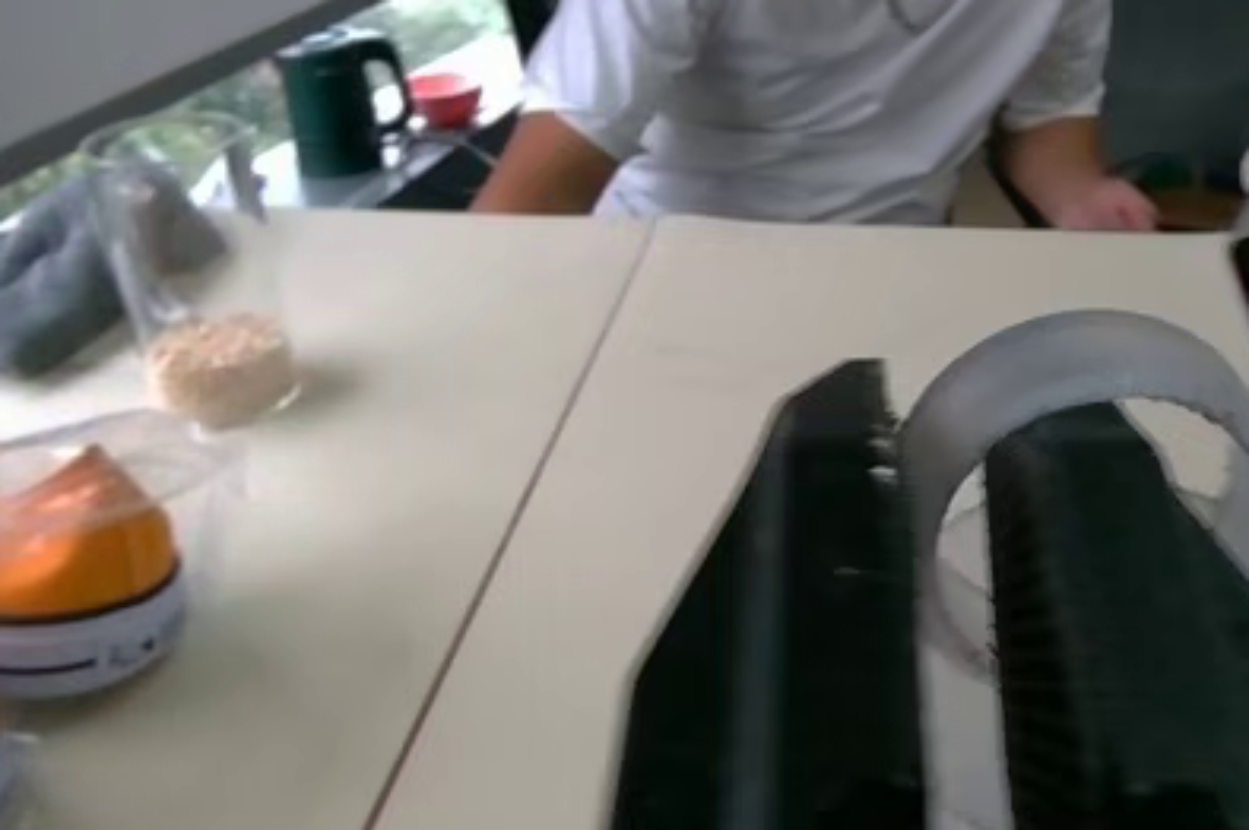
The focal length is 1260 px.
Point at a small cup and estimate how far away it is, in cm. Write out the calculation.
Position in the image: (179, 207)
Endpoints: (157, 118), (233, 422)
Size in pixels = sqrt((233 - 157)^2 + (422 - 118)^2) = 313 px
Real size ≈ 13.6 cm
Depth = focal length * real size / size in pixels = 1260 * 13.6 / 313 = 54.7 cm
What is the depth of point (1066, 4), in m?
1.075
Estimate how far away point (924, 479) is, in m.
0.090
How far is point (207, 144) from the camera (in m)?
0.523
